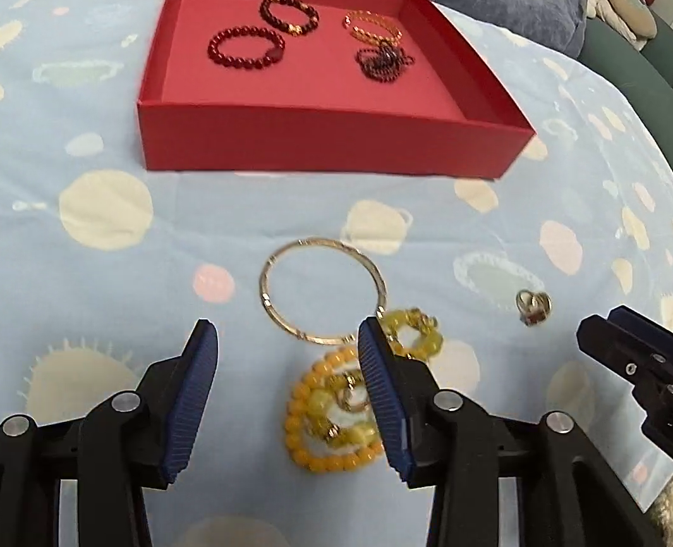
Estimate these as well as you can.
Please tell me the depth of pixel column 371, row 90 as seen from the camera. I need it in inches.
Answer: 10.8 inches.
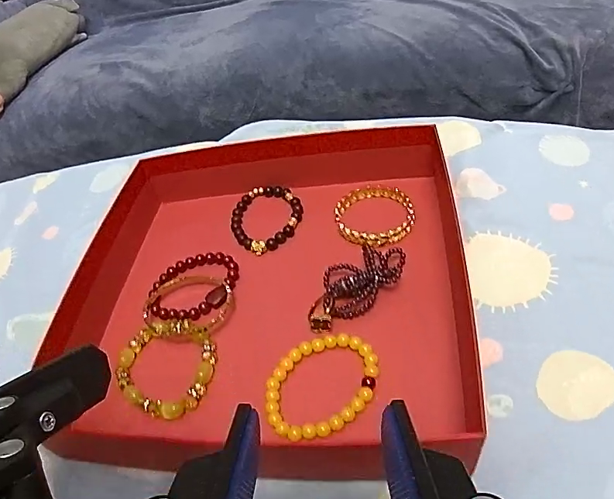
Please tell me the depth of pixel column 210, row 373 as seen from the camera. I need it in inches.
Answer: 10.6 inches.
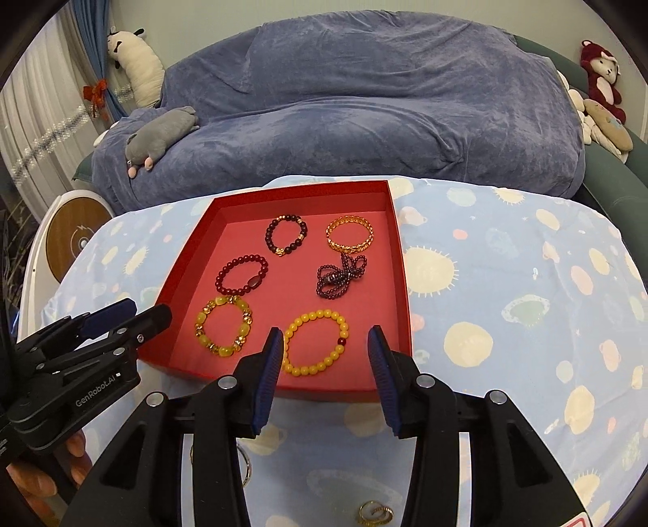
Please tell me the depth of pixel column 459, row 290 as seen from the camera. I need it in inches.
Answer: 9.0 inches.
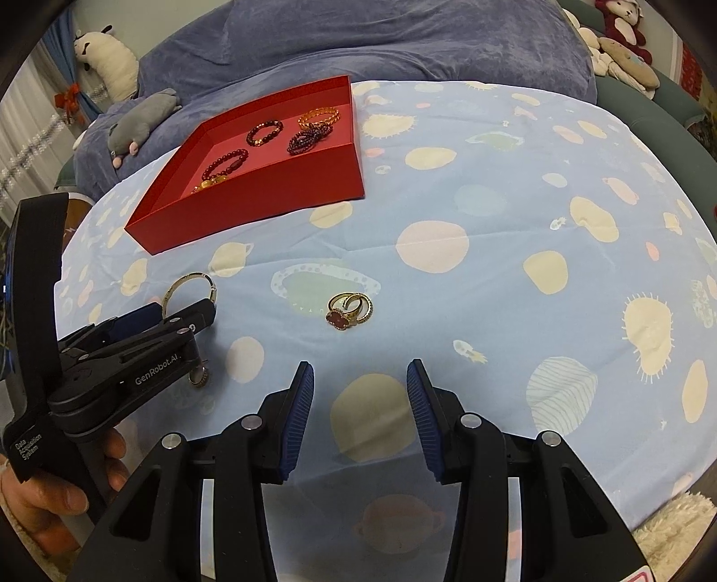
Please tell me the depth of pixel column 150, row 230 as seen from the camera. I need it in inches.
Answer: 8.2 inches.
